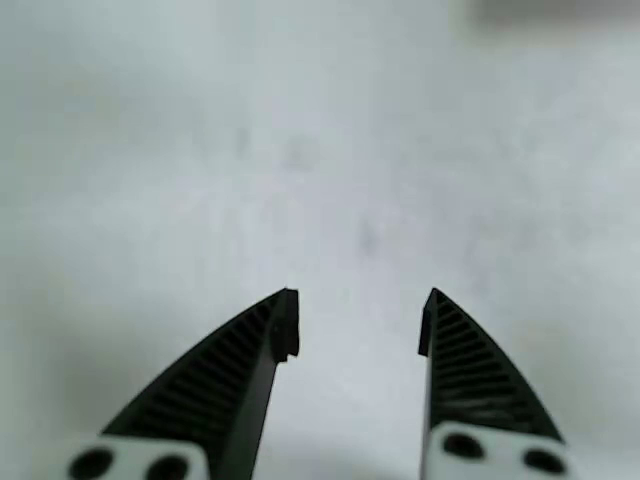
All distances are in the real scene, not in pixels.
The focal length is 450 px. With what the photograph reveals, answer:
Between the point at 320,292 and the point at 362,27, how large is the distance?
0.130 m

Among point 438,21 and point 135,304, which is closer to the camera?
point 438,21

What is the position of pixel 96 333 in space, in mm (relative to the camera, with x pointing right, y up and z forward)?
(-126, -53, 255)

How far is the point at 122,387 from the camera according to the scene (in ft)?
0.864

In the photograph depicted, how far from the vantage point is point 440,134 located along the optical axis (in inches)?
8.38

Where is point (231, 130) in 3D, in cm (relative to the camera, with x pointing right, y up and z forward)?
(-4.3, 5.3, 21.9)

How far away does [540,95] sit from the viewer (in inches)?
8.09

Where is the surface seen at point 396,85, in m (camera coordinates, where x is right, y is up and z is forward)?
(0.035, 0.071, 0.208)

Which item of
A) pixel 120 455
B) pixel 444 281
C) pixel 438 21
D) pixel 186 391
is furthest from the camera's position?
pixel 444 281

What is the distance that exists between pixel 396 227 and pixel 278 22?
0.362 ft

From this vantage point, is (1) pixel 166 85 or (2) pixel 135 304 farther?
(2) pixel 135 304

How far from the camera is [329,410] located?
25.9cm

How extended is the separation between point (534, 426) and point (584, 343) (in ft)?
0.615

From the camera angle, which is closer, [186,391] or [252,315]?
[186,391]

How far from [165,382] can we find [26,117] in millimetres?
195

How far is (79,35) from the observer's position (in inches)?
8.36

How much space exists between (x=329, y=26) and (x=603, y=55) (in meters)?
0.122

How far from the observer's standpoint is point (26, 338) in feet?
0.850

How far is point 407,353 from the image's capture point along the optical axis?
246 mm

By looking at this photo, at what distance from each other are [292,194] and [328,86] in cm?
5.4

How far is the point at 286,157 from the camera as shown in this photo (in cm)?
22.0

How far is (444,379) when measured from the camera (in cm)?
9.3

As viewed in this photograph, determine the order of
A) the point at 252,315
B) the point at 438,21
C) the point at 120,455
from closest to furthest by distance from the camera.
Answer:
1. the point at 120,455
2. the point at 252,315
3. the point at 438,21
